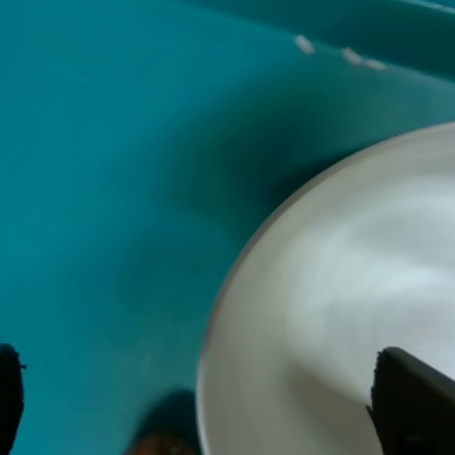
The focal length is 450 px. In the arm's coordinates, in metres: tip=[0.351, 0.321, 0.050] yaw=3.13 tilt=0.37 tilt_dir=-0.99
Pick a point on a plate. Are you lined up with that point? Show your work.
Plate: pixel (450, 251)
Where the gripper would land: (199, 360)
Error right in the picture ≈ 0.064 m
Error up in the picture ≈ 0.018 m
Picture right, in the arm's axes = (cos(yaw), sin(yaw)) = (cos(3.13), sin(3.13)) = (-1.000, 0.012)
Picture up, in the arm's axes = (-sin(yaw), cos(yaw)) = (-0.012, -1.000)
Move = error right × picture right + error up × picture up = 0.064 × (-1.000, 0.012) + 0.018 × (-0.012, -1.000) = (-0.064, -0.017) m
Target = tip + move = (0.351, 0.321) + (-0.064, -0.017) = (0.287, 0.304) m
Distance to move = √((-0.064)² + (-0.017)²) = 0.066 m
Lined up (within 0.02 m)? 0.066 ≥ 0.02, so no
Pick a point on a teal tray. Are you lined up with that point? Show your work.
Teal tray: pixel (72, 112)
Where the gripper would land: (199, 360)
Error right in the picture ≈ -0.056 m
Error up in the picture ≈ 0.059 m
Picture right, in the arm's axes = (cos(yaw), sin(yaw)) = (cos(3.13), sin(3.13)) = (-1.000, 0.012)
Picture up, in the arm's axes = (-sin(yaw), cos(yaw)) = (-0.012, -1.000)
Move = error right × picture right + error up × picture up = -0.056 × (-1.000, 0.012) + 0.059 × (-0.012, -1.000) = (0.055, -0.060) m
Target = tip + move = (0.351, 0.321) + (0.055, -0.060) = (0.406, 0.261) m
Distance to move = √(0.055² + (-0.060)²) = 0.081 m
Lined up (within 0.02 m)? 0.081 ≥ 0.02, so no
